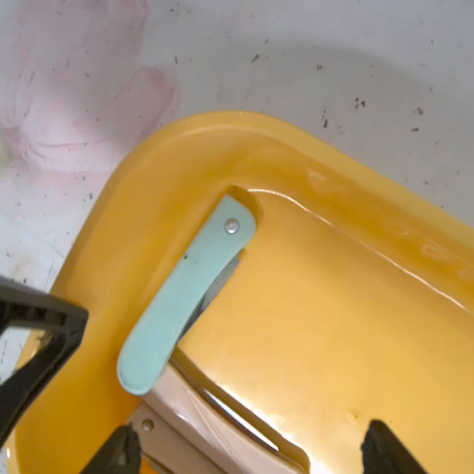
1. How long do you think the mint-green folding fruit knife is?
3.9 inches
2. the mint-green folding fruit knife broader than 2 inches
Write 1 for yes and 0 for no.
0
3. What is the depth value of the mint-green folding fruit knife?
6.9 inches
